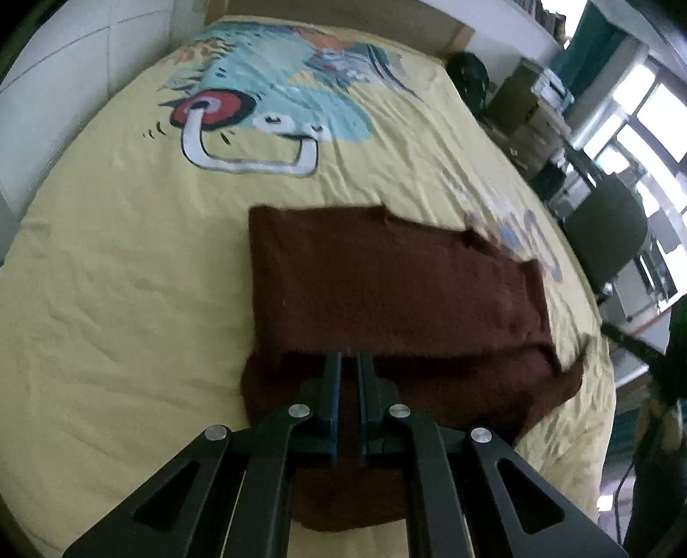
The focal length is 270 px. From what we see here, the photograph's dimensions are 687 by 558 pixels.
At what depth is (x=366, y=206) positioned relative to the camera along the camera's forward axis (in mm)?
364

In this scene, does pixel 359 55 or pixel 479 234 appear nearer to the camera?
pixel 479 234

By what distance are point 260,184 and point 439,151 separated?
1.580 feet

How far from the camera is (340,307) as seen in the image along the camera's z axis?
0.893 ft

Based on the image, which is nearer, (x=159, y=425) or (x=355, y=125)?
(x=159, y=425)

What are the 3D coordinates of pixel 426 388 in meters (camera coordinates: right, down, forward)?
(0.092, 0.121, 0.270)

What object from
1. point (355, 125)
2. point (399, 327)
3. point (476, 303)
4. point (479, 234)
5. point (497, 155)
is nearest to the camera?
point (399, 327)

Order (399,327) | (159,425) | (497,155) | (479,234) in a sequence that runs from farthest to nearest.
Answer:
(497,155) → (479,234) → (399,327) → (159,425)

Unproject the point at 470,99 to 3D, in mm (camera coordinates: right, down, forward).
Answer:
(785, -1124, 1259)

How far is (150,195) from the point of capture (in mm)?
292

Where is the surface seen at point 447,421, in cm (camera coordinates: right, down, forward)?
(11.7, 15.9, 25.5)

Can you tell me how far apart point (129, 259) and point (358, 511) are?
0.36 meters

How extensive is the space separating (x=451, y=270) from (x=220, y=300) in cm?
29.7

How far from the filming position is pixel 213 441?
0.06 m

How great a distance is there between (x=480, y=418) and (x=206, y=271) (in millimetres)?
362

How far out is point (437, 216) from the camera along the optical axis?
443 millimetres

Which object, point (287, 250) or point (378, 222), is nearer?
point (287, 250)

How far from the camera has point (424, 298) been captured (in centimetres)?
31.6

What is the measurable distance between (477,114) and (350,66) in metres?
1.02

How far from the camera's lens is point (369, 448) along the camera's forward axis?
0.213 feet

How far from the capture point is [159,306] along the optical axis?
232 millimetres

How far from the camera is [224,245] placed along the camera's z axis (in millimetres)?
291

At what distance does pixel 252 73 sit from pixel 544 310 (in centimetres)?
92.1
